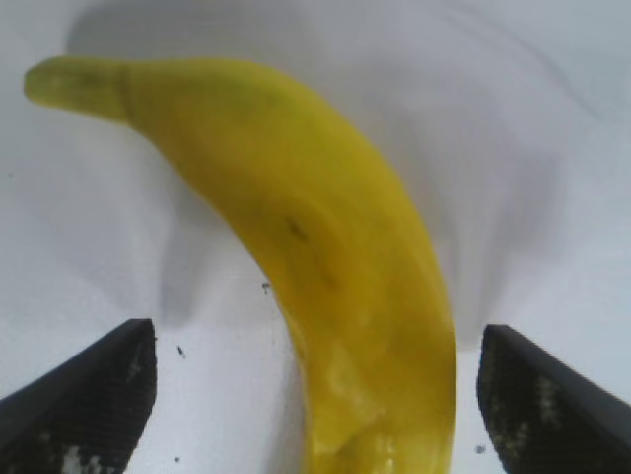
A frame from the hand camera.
What's the camera's distance to pixel (532,34) in cm?
=> From the viewpoint of this photo, pixel (532,34) is 12.4 cm away.
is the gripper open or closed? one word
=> Open
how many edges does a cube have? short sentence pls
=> A cube has 12 edges.
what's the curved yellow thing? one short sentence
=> It's a banana.
I need to know which is nearer the camera, pixel (236,242) or the banana @ (335,268).
=> Between the banana @ (335,268) and pixel (236,242), the nearer to the camera turns out to be the banana @ (335,268).
Distance from camera: which is greater, pixel (161,344) or pixel (118,357)?
=> Of the two, pixel (161,344) and pixel (118,357), the farther is pixel (161,344).
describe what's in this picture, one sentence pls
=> A banana lies on a pale, dark-specked surface, with two dark gripper fingers at the lower edges of the view.
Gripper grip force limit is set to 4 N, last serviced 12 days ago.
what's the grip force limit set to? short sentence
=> The grip force limit is set to 4 N.
